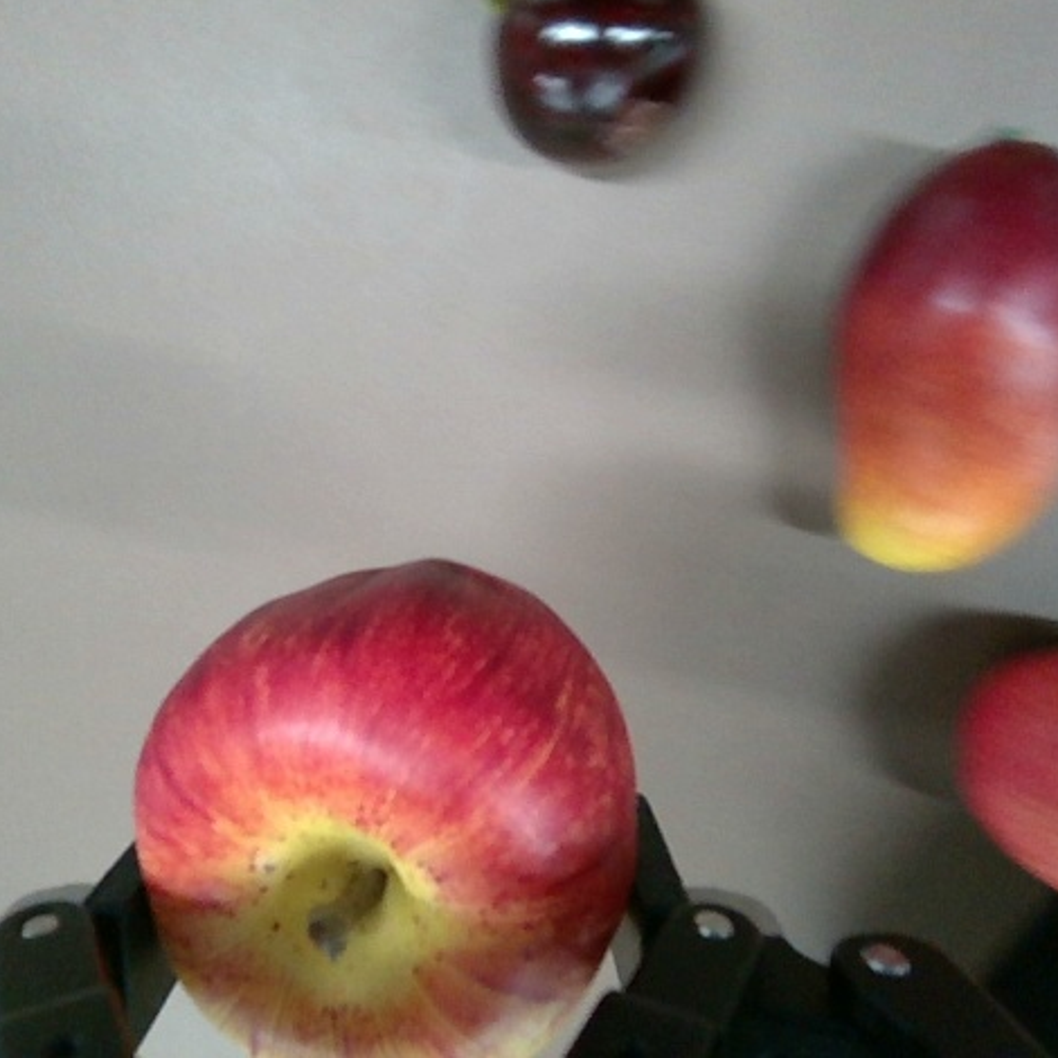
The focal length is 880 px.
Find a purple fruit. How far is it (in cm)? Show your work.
Location: (599, 59)
Endpoints: (496, 72), (696, 72)
Span in the image = 696 - 496 = 200 px
True span: about 5.5 cm
Distance = focal length * true span / span in the image = 880 * 5.5 / 200 = 24.2 cm
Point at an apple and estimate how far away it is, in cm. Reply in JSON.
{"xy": [388, 811], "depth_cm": 10.4}
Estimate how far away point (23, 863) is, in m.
0.416
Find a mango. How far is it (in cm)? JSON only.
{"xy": [966, 350], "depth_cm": 22.5}
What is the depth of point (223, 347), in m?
0.320
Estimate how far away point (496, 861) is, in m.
0.103
